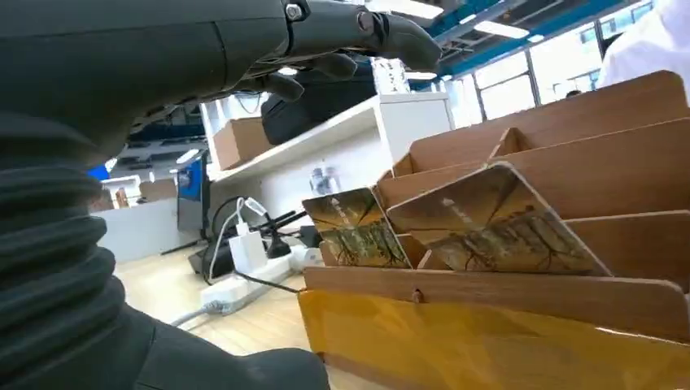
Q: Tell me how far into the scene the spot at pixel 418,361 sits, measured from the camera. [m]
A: 0.183 meters, roughly.
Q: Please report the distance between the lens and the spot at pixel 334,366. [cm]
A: Depth: 23.8 centimeters.
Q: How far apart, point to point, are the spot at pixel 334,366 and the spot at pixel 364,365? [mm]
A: About 32 millimeters apart.
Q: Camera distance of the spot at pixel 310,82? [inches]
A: Looks like 27.3 inches.
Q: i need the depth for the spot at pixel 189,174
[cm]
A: Roughly 139.7 centimeters from the viewpoint.
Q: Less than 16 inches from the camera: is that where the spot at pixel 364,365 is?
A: yes
